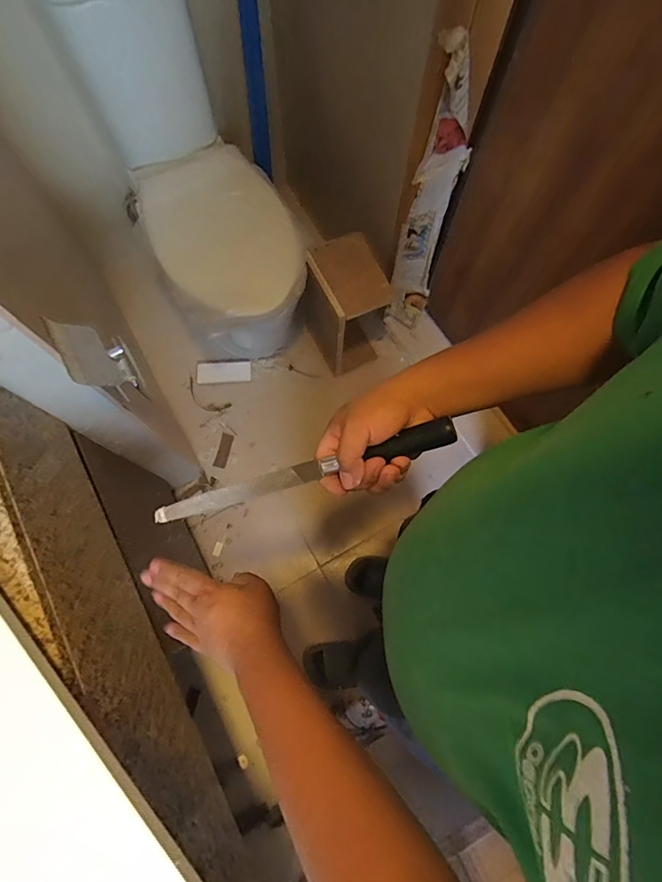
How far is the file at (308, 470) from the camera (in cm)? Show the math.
Opposite edges: (156, 524), (455, 428)
Real size ≈ 31.2 cm
Apparent size = sqrt((455 - 156)^2 + (524 - 428)^2) = 314 px
Focal length ≈ 440 px
Depth = focal length * real size / apparent size = 440 * 31.2 / 314 = 43.7 cm
